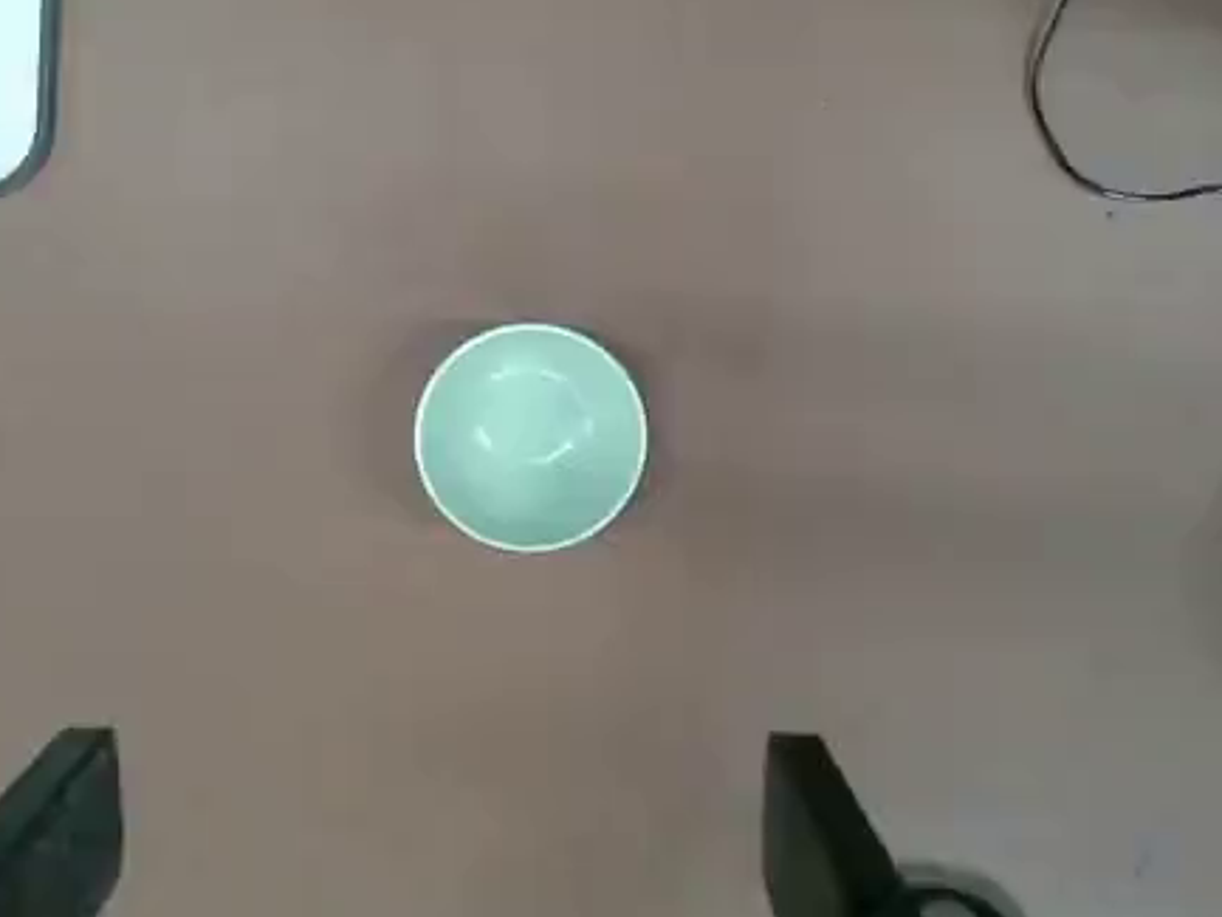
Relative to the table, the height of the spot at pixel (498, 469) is 1.6 centimeters.
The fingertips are 46.3 centimeters off the table.
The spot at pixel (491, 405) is 1.6 centimeters above the table.
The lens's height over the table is 61.0 centimeters.
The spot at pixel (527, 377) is 1.6 centimeters above the table.
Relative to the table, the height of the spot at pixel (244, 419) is 0.0 centimeters.
